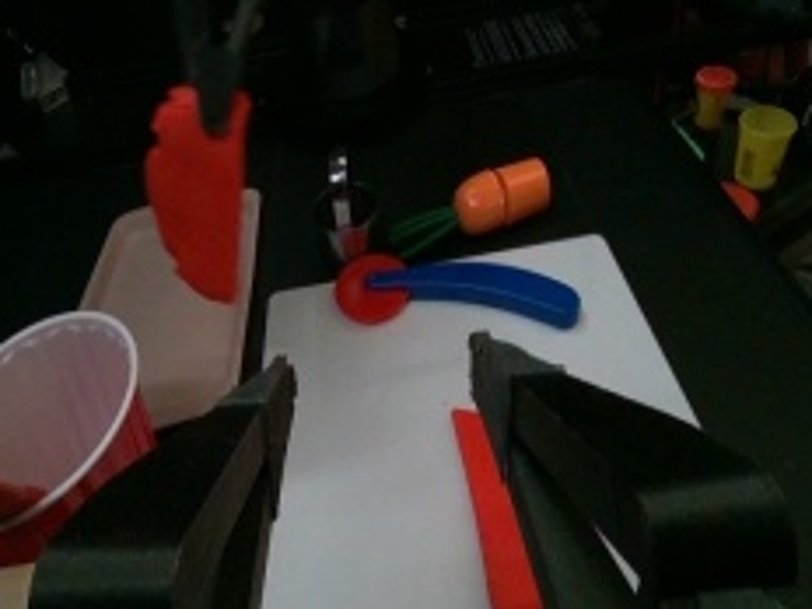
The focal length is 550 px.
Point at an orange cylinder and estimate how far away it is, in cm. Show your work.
Position in the image: (495, 190)
Edge pixels: (455, 211), (551, 179)
Size in pixels = √((551 - 455)² + (211 - 179)²) = 101 px
Actual size ≈ 9.3 cm
Distance from the camera = focal length × actual size / size in pixels = 550 × 9.3 / 101 = 50.6 cm
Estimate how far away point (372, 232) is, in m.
0.51
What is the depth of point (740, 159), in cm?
89.0
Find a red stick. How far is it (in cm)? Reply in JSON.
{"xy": [495, 519], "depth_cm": 32.8}
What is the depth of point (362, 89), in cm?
66.9
